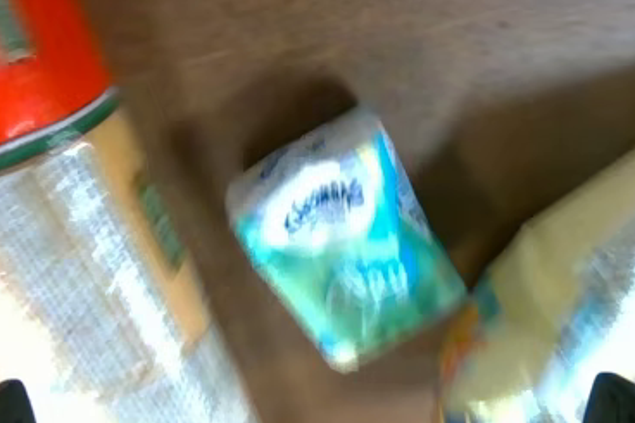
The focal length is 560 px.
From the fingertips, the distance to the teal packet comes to 3.1 inches.
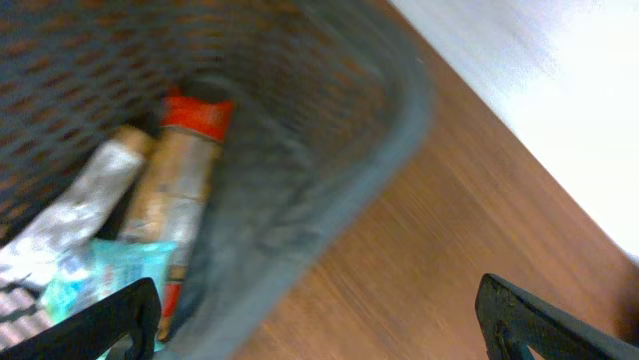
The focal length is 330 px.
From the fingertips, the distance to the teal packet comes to 12.9 inches.
